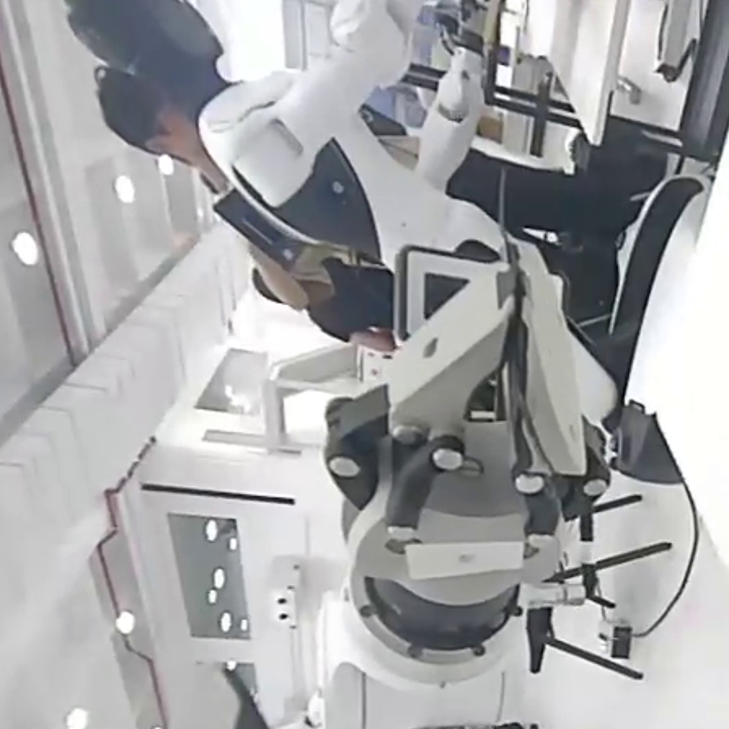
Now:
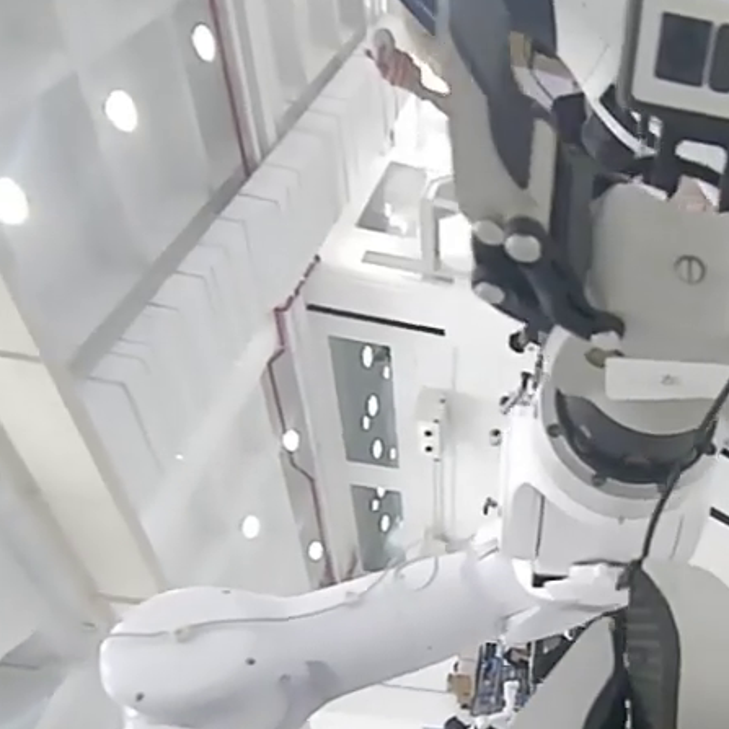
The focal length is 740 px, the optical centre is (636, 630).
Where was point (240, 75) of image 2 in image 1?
[65, 276]
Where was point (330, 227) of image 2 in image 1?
[166, 410]
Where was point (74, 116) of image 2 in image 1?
out of view
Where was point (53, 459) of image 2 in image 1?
out of view
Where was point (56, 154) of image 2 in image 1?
out of view
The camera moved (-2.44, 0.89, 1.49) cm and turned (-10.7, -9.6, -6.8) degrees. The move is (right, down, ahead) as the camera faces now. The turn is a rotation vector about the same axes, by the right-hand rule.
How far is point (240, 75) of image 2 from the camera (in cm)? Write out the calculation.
Same point in image 1: (65, 276)
Lens distortion: too large to triangulate
Depth by eye ~ 480.5 cm
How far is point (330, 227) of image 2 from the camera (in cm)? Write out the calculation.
Same point in image 1: (166, 410)
Lens distortion: too large to triangulate
Depth by eye ~ 555.5 cm
